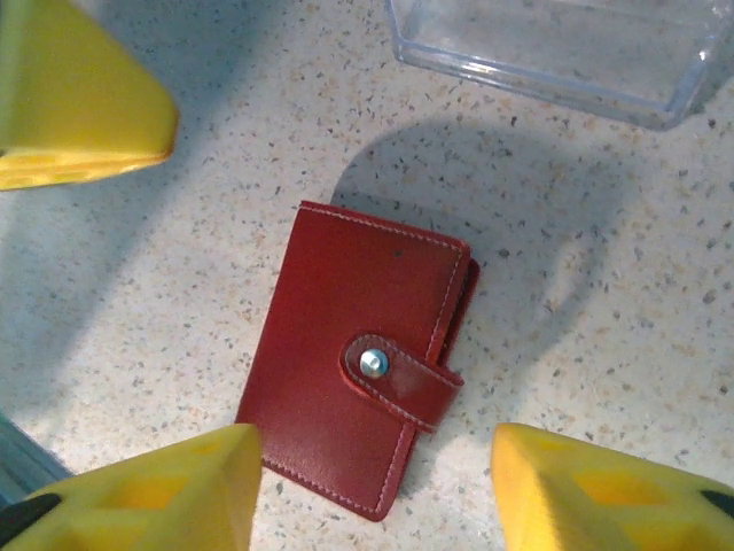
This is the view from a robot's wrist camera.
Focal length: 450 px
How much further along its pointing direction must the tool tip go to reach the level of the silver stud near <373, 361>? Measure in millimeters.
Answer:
54 millimeters.
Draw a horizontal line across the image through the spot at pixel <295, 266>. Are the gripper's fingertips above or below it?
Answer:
Below.
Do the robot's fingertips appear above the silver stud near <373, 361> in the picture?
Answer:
No.
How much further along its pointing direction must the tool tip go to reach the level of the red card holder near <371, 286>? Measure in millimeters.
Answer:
76 millimeters.
